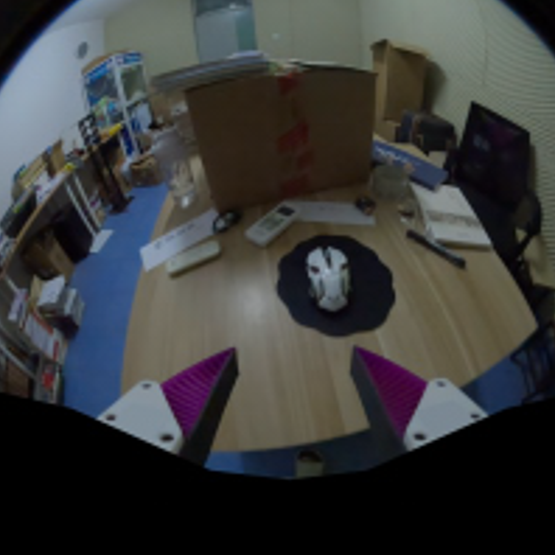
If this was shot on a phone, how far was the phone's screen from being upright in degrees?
51 degrees
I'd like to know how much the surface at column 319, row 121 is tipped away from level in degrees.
89 degrees
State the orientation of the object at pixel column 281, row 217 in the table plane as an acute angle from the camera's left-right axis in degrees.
50 degrees
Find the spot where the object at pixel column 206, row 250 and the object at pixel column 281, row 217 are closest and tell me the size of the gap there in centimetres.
6.2 cm
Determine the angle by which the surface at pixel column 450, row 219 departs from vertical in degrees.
89 degrees
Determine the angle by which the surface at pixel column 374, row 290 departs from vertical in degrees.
89 degrees
